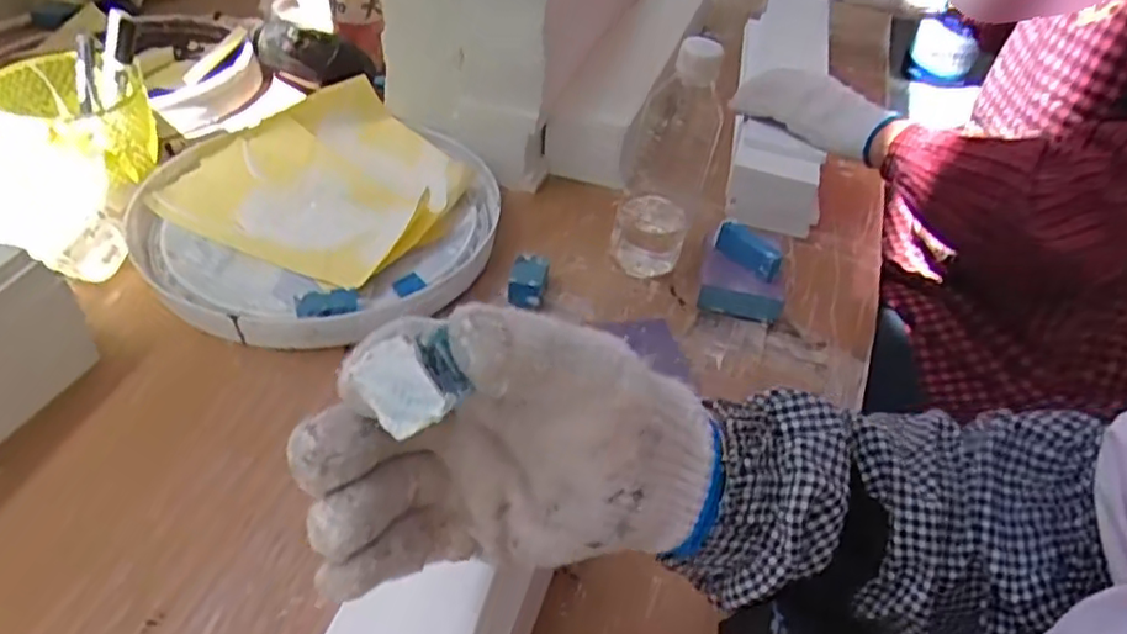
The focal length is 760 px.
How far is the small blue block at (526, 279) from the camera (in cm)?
63.8
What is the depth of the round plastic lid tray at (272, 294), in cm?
66.7
